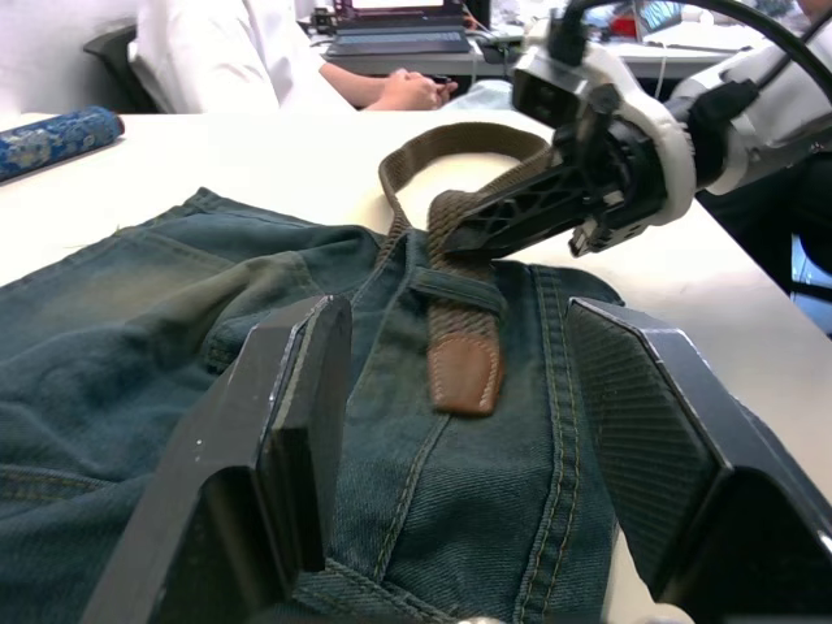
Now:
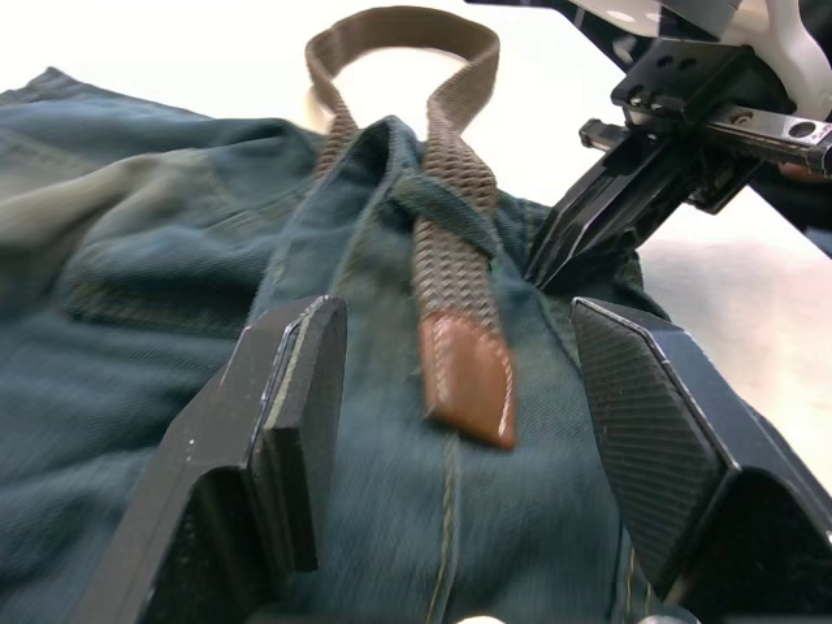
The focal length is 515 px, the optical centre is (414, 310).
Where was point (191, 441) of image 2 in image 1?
on the gripper
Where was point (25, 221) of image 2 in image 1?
[184, 305]
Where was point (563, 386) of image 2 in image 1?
[528, 430]
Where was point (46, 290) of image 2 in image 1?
[194, 351]
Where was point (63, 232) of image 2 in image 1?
[206, 312]
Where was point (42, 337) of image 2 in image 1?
[190, 381]
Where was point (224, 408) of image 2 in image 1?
on the gripper
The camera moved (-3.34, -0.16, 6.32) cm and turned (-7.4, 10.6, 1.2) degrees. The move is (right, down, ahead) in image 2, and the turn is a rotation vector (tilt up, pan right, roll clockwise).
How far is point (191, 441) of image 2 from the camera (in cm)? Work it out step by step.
In image 1: it moves with the camera, so can't triangulate
Depth ≈ 5.7 cm
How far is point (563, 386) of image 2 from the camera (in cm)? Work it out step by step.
In image 1: (528, 430)
Lens distortion: small
With the camera's turn undone = (528, 430) rotated by (7.4, -10.6, -1.2) degrees = (431, 358)
Disparity in x = 431 - 563 = -132 px
Pixels from centre = 431 - 414 = 17 px
Depth = (focal length * move right - pixels from centre * move ahead) / disparity = (515 * (-3.34) - 17 * 6.32) / (-132) = (-1720.1 - 107.44) / (-132) = -1827.54 / (-132) = 13.8 cm
